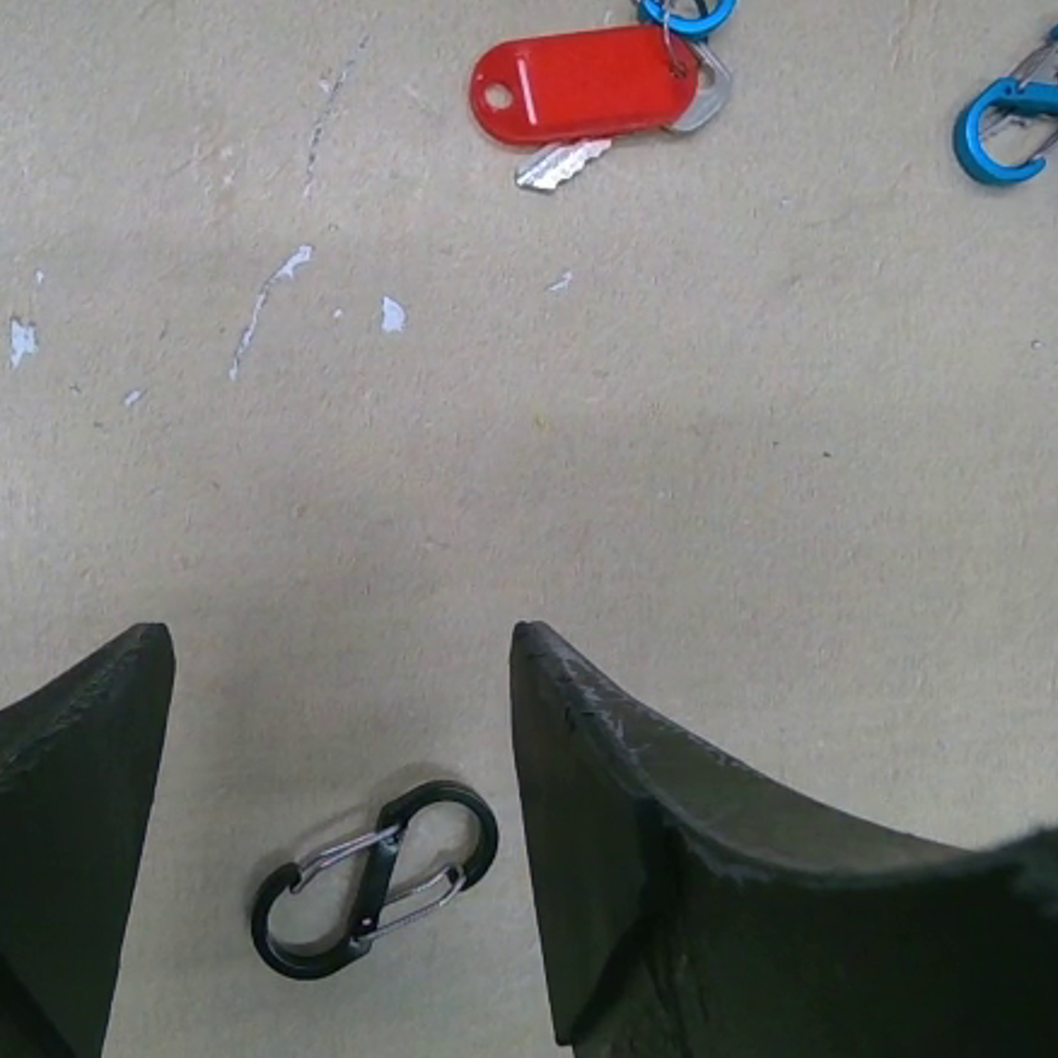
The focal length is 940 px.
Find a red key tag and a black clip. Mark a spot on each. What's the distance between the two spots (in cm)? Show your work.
Red key tag: pixel (607, 80), depth ≈ 19.4 cm
Black clip: pixel (382, 846), depth ≈ 18.1 cm
Difference across the image ≈ 16.1 cm
Depth difference = 19.4 − 18.1 = 1.3 cm
Distance = √(difference across the image² + depth difference²) = √(16.1² + 1.3²) = 16.2 cm
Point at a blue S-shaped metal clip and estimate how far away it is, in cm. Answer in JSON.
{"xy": [1015, 92], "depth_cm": 21.3}
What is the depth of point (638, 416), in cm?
19.9
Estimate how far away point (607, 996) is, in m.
0.086
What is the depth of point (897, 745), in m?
0.207
